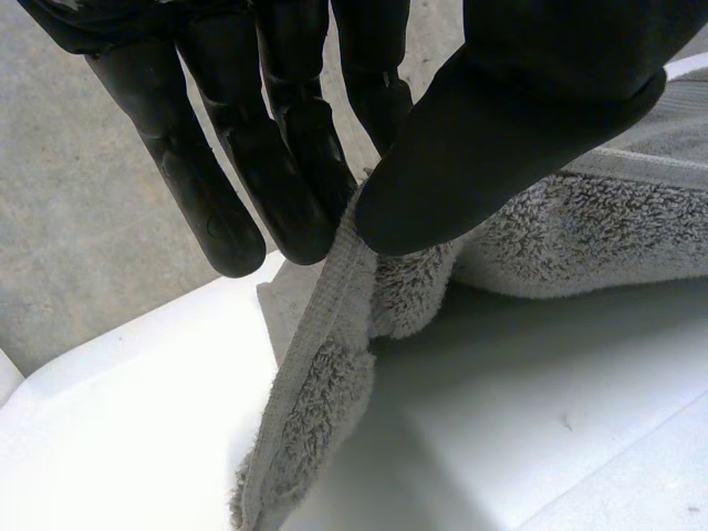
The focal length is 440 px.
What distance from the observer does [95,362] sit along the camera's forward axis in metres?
0.502

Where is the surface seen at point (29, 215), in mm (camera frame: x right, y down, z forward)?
(-407, -68, 538)

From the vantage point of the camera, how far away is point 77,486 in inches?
11.33

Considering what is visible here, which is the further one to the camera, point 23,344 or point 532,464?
point 23,344

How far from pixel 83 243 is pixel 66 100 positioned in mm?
177

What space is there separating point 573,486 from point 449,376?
0.084m

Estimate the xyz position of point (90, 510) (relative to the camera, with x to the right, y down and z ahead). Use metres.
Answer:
(-0.160, 0.146, 0.260)

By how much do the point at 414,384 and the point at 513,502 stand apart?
0.085 meters

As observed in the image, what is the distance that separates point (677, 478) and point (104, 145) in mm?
629

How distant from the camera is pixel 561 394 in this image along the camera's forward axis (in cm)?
19.5

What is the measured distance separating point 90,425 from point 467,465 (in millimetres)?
329

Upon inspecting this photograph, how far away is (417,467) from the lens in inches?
7.42

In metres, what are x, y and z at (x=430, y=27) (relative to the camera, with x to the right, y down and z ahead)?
(0.115, -0.366, 0.651)

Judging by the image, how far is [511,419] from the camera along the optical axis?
0.632 feet

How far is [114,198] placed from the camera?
1.851 ft

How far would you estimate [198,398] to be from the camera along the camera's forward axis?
0.329 metres

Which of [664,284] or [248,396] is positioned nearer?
[664,284]

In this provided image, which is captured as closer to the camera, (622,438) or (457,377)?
(622,438)

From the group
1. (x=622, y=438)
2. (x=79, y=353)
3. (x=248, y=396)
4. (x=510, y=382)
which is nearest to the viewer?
(x=622, y=438)

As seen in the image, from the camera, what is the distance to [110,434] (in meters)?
0.334

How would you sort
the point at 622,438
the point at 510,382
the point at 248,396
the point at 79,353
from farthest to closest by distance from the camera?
the point at 79,353
the point at 248,396
the point at 510,382
the point at 622,438

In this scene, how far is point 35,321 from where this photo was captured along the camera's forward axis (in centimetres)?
56.6
